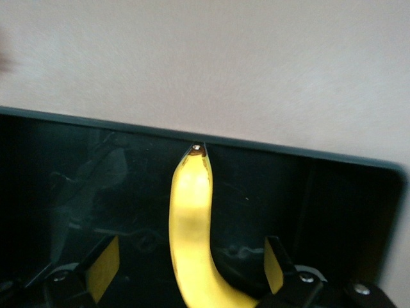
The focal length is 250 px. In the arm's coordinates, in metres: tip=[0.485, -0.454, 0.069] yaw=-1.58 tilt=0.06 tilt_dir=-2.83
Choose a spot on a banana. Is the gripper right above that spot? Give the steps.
Banana: at (193, 238)
Going straight down, the gripper lands at: (193, 228)
Offset right in the image ≈ 0.000 m
Offset up in the image ≈ -0.009 m
Image right, in the arm's axes = (cos(yaw), sin(yaw)) = (cos(-1.58), sin(-1.58)) = (-0.009, -1.000)
Image up, in the arm's axes = (-sin(yaw), cos(yaw)) = (1.000, -0.009)
Move = offset right · image right + offset up · image up = 0.000 · (-0.009, -1.000) + (-0.009) · (1.000, -0.009) = (-0.009, 0.000) m
Target = tip + move = (0.485, -0.454) + (-0.009, 0.000) = (0.476, -0.454) m
Length of the move = √((-0.009)² + 0.000²) = 0.009 m
Lined up (within 0.02 m)? 0.009 < 0.02, so yes
